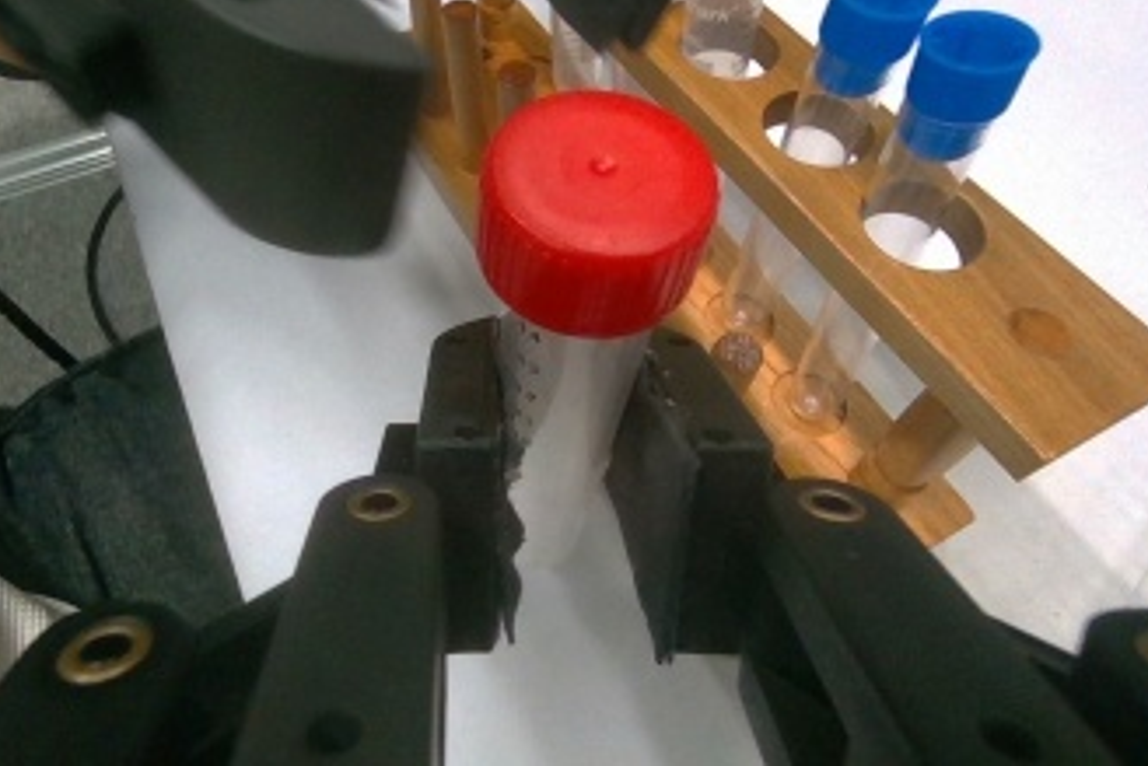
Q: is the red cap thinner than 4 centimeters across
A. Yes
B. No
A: A
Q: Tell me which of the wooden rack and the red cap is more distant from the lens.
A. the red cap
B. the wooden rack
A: B
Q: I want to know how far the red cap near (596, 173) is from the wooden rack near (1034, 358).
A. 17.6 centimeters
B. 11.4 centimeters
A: B
